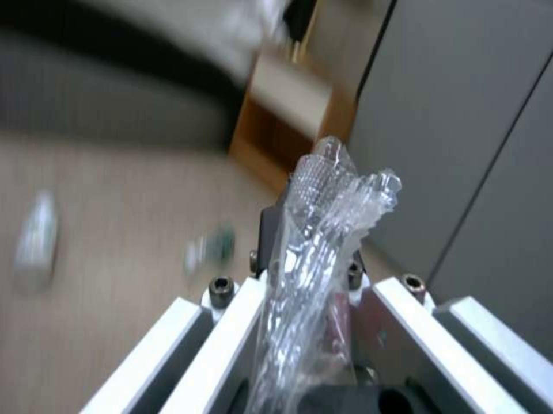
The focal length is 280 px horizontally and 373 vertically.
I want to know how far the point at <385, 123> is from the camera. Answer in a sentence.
The distance between the lens and the point at <385, 123> is 1.221 m.

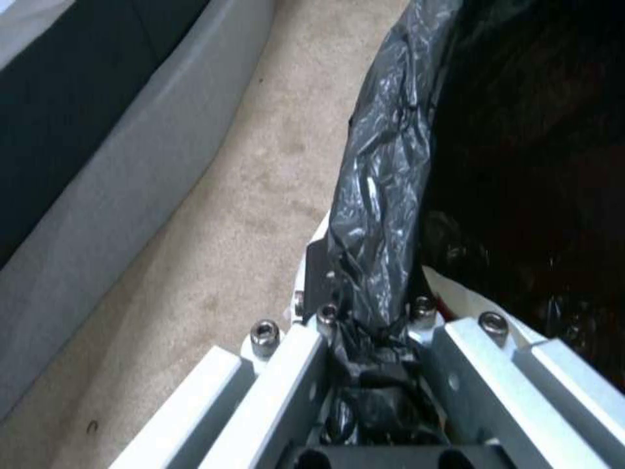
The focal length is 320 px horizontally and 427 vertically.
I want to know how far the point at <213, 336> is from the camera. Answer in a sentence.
The distance between the lens and the point at <213, 336> is 0.523 m.

